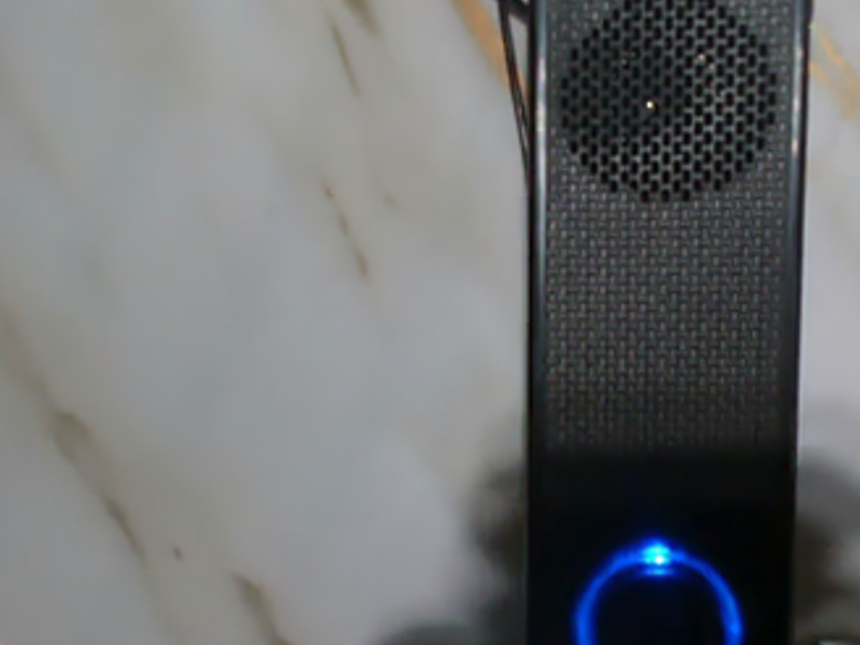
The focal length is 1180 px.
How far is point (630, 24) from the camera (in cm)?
25.3
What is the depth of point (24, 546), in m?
0.34
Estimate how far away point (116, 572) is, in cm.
33.8
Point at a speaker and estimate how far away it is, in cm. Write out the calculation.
Position in the image: (669, 22)
Endpoints: (530, 349), (795, 351)
Size in the image = √((795 - 530)² + (351 - 349)²) = 265 px
Physical size ≈ 5.8 cm
Depth = focal length · physical size / size in the image = 1180 · 5.8 / 265 = 25.8 cm
